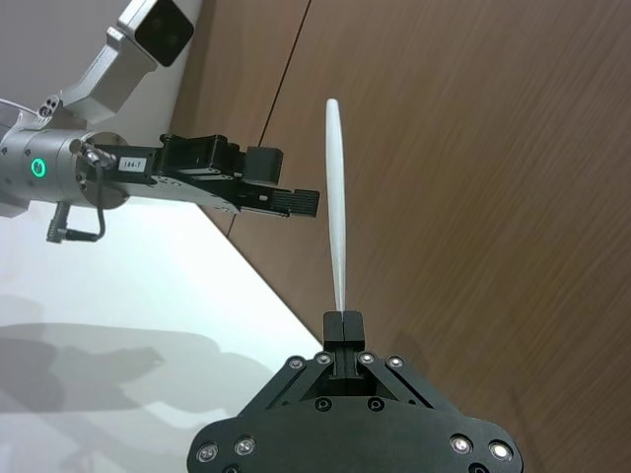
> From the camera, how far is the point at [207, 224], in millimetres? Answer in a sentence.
I'd say 757 millimetres.
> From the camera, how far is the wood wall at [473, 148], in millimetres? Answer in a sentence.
I'd say 419 millimetres.
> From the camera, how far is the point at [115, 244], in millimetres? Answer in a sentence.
I'd say 583 millimetres.
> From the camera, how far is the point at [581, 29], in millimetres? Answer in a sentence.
I'd say 347 millimetres.
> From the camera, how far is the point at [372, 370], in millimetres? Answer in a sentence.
I'd say 139 millimetres.
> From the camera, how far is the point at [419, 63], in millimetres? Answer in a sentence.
I'd say 462 millimetres.
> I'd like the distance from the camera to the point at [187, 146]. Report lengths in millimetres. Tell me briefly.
Close to 208 millimetres.
